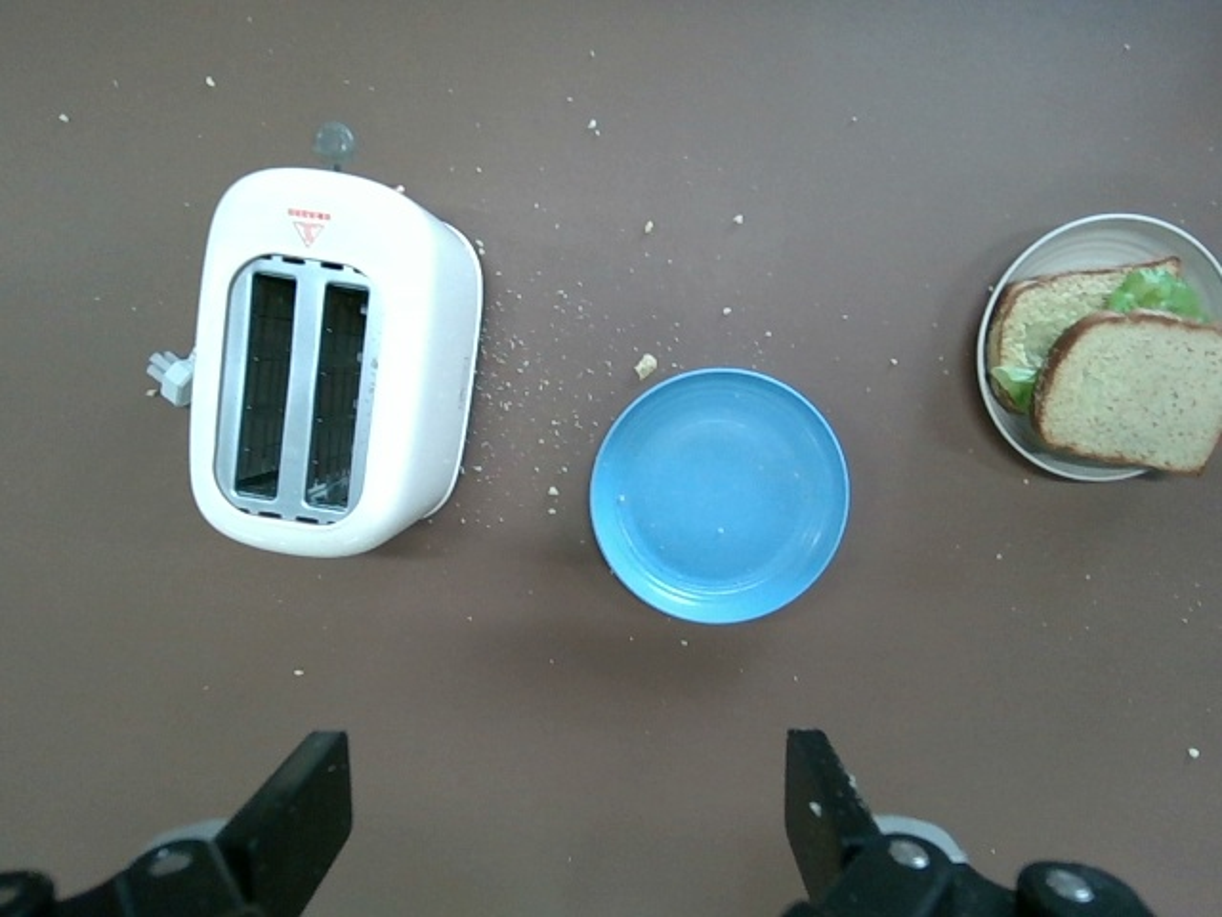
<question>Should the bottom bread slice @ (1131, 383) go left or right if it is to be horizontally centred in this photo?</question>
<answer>left</answer>
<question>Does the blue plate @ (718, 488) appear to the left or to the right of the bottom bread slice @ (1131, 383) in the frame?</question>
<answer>left</answer>
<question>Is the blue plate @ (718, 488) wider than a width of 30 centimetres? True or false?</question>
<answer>false</answer>
